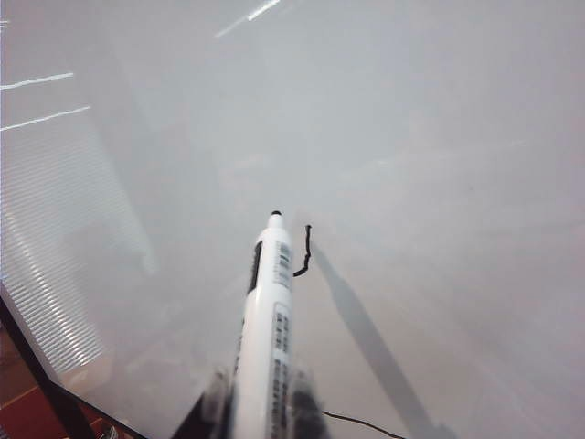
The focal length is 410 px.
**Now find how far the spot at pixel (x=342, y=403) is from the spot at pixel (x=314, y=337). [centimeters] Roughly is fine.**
5 cm

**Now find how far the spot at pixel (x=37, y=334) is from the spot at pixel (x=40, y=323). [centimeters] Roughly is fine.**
4 cm

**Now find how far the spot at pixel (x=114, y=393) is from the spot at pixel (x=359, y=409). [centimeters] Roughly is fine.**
45 cm

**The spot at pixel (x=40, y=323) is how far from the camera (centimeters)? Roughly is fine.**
63 cm

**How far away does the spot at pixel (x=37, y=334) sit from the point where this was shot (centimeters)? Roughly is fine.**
66 cm

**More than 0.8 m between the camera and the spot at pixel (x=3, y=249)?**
no

